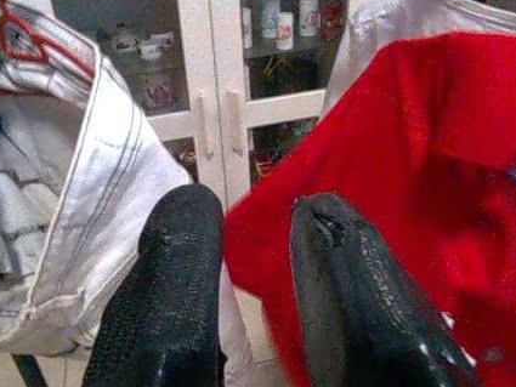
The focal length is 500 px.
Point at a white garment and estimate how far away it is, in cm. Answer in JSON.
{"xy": [77, 180], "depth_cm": 29.7}
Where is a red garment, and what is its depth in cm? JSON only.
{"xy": [447, 111], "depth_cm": 33.4}
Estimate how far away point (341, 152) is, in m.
0.382
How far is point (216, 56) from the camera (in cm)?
98.6
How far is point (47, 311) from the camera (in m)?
0.334
